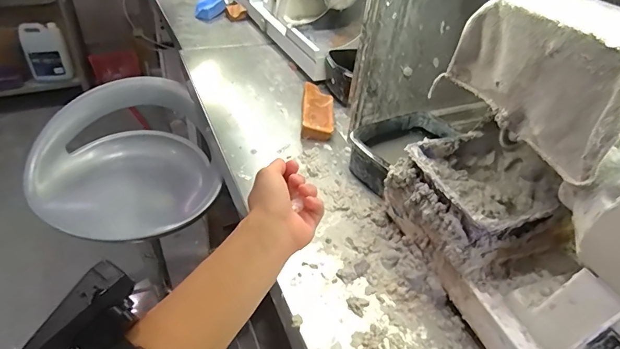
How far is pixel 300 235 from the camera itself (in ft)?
1.201

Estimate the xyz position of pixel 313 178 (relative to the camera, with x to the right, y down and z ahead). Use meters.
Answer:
(0.005, 0.006, 0.653)

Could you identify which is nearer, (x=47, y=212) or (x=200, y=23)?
(x=47, y=212)

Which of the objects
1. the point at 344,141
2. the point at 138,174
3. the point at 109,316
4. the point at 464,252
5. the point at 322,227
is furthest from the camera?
the point at 138,174

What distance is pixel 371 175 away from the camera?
0.637 meters

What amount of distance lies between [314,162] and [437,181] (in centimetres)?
25.5

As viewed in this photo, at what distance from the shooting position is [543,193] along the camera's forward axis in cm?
53.0

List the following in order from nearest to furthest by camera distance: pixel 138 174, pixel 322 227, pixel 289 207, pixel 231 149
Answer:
pixel 289 207 → pixel 322 227 → pixel 231 149 → pixel 138 174

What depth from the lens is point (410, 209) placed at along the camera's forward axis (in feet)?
1.684

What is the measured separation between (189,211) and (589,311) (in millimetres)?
701

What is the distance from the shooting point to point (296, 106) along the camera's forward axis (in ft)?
2.722

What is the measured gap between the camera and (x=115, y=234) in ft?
2.667

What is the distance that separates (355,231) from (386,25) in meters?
0.313

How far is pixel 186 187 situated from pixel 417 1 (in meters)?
0.584

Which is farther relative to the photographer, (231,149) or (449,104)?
(449,104)

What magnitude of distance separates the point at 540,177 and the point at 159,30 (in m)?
1.641

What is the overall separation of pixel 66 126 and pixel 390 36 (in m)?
0.763

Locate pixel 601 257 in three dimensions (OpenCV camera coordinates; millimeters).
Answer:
(248, 71, 342)

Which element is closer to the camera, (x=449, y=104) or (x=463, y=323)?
(x=463, y=323)

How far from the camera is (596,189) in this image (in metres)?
0.355

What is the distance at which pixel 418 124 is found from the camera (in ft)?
2.406

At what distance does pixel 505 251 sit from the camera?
1.517 ft

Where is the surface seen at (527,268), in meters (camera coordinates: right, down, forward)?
(0.259, 0.111, 0.478)
